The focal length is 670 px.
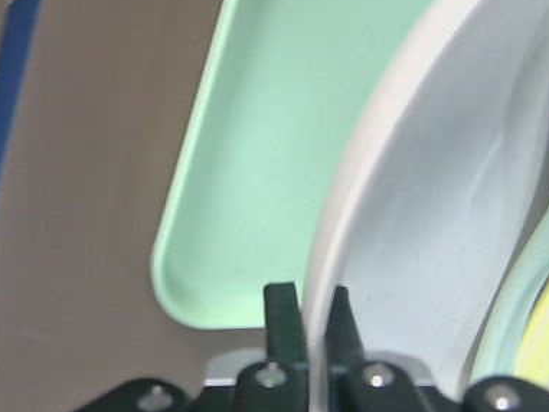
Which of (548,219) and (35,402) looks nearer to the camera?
(548,219)

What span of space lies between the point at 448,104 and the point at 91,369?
188 millimetres

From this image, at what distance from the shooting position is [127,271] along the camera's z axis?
0.260m

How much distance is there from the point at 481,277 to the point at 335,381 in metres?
0.086

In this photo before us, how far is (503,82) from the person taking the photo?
0.158m

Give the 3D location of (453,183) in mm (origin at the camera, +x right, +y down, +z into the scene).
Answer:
(44, -6, 169)

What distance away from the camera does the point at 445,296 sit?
192 millimetres

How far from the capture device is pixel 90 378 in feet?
0.901

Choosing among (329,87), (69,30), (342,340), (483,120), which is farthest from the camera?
(329,87)

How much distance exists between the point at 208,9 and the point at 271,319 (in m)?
0.131

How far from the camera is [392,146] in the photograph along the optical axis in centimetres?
13.4

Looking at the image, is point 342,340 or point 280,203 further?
point 280,203

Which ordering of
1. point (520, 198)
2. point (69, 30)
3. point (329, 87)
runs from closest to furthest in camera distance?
1. point (520, 198)
2. point (69, 30)
3. point (329, 87)

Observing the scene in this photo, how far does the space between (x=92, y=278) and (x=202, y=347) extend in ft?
0.204

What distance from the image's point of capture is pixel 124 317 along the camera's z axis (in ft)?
0.882

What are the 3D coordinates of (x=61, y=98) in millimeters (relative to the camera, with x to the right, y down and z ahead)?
(-71, -36, 222)

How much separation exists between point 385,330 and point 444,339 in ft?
0.088

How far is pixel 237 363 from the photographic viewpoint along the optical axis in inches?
4.77

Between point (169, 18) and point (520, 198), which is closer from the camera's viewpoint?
point (520, 198)

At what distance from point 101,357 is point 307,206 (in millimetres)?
103

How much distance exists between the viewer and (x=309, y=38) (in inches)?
9.72

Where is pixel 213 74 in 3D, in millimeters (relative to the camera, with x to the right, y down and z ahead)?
(-22, -47, 237)

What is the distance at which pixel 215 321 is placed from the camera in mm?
283
